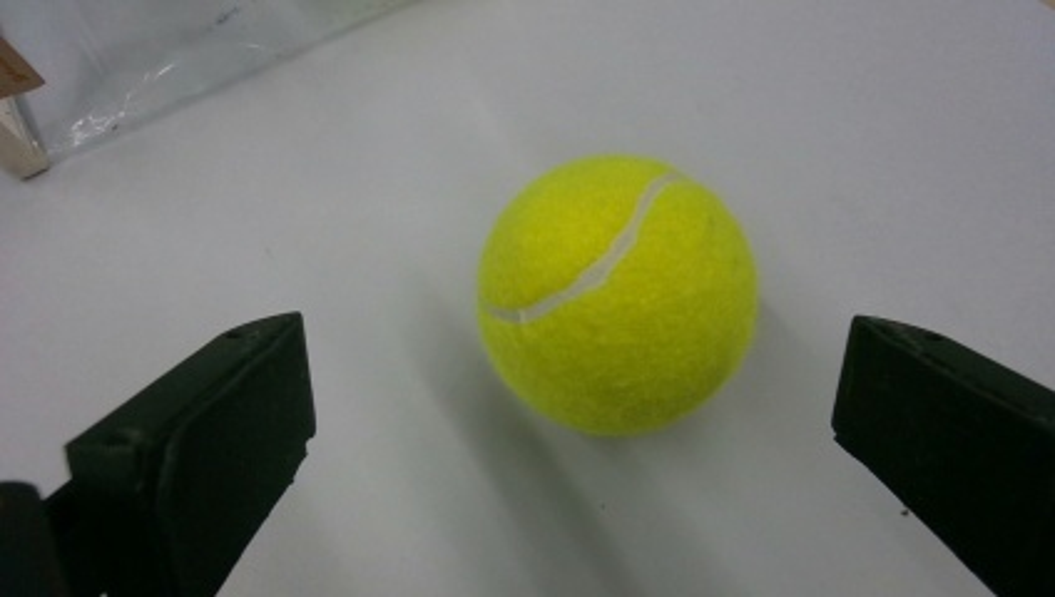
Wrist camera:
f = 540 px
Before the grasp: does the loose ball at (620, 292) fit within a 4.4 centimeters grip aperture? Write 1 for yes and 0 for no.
0
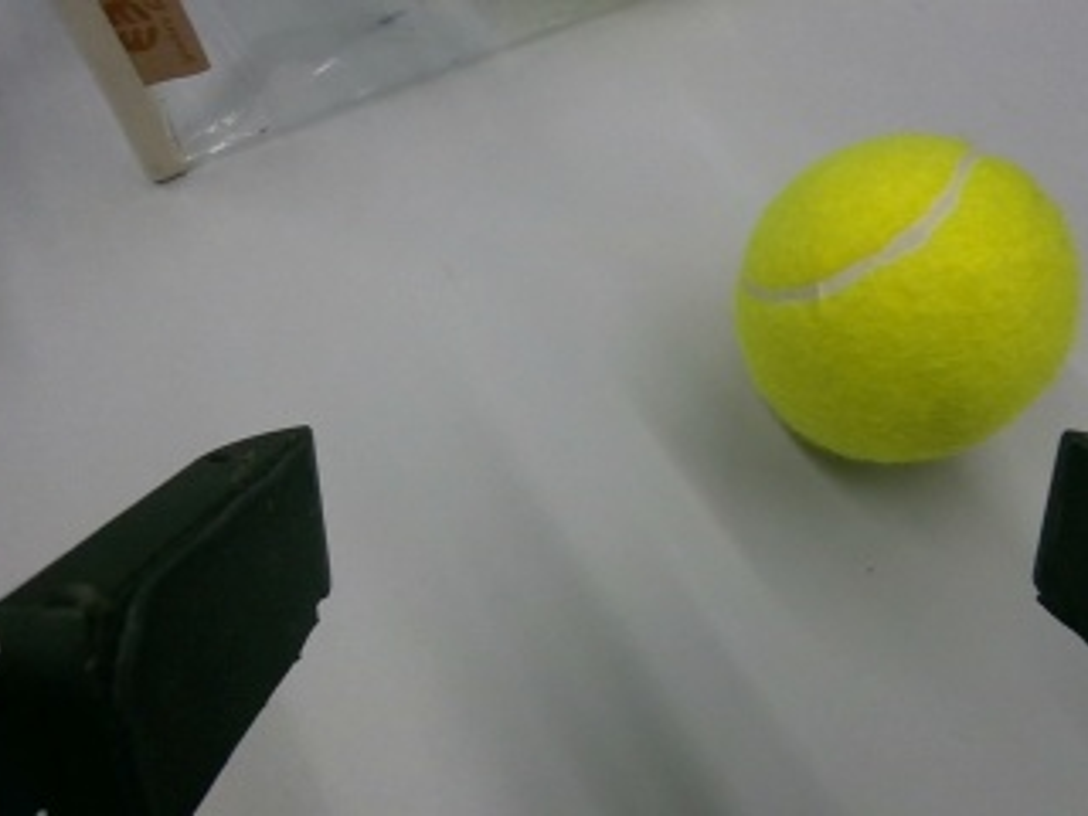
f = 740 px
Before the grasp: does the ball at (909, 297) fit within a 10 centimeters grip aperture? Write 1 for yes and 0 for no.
1
